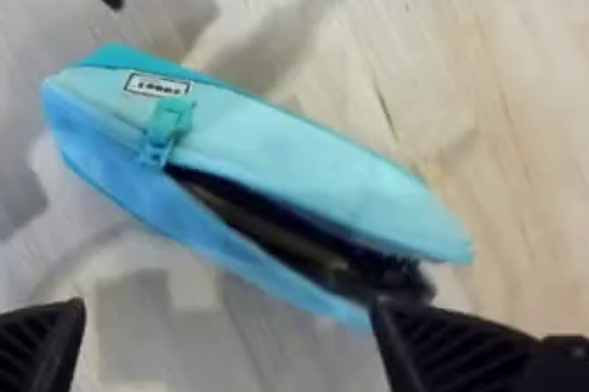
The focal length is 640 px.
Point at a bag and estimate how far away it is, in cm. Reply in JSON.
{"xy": [253, 185], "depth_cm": 28.8}
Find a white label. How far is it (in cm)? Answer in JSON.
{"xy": [155, 87], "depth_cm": 32.0}
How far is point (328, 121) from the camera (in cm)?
37.5
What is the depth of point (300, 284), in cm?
29.9
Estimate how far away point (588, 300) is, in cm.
39.2
